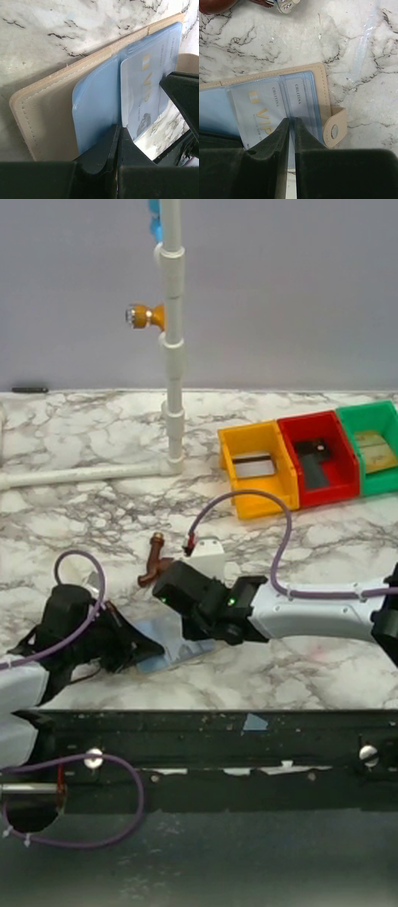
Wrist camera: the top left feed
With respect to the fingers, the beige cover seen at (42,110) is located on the left.
